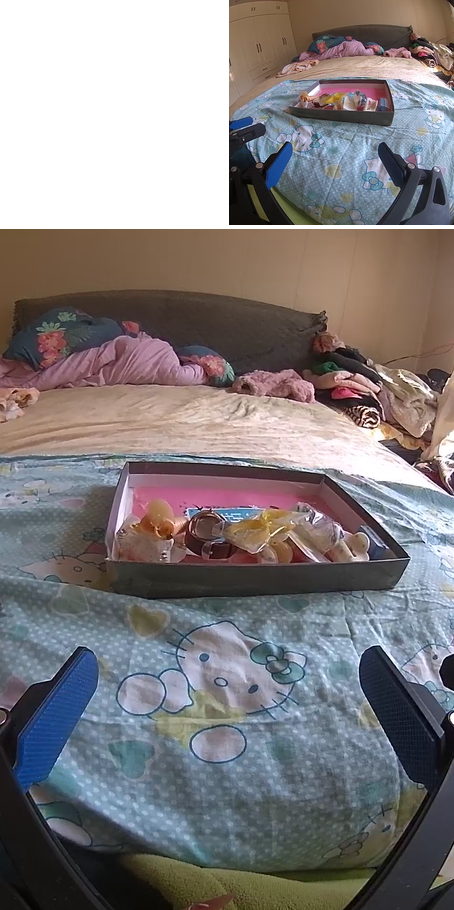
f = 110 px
What's the camera depth reading for pixel (x=397, y=138) in cm? Just the number. Answer: 20.7
Along the viewing direction, how far away is pixel (x=350, y=131) in cm? Just the number. Answer: 24.8
distance from camera to pixel (x=320, y=151) in cm? Just the number. Answer: 21.2
What distance is pixel (x=392, y=184) from the camera at in cm? Just the number. Answer: 13.4
What's the range from the camera to the small blue case at (x=384, y=103) in cm? Just the number. Answer: 25.3
Along the viewing direction, how far away is pixel (x=311, y=78) in cm? Just the number. Answer: 66.8
Who's closer to the camera, pixel (x=341, y=142) or pixel (x=285, y=59)? Answer: pixel (x=341, y=142)
Measure the straight-line distance from pixel (x=397, y=138) to the small blue case at (x=384, y=103). Use cm. Just the number. Answer: 9.3
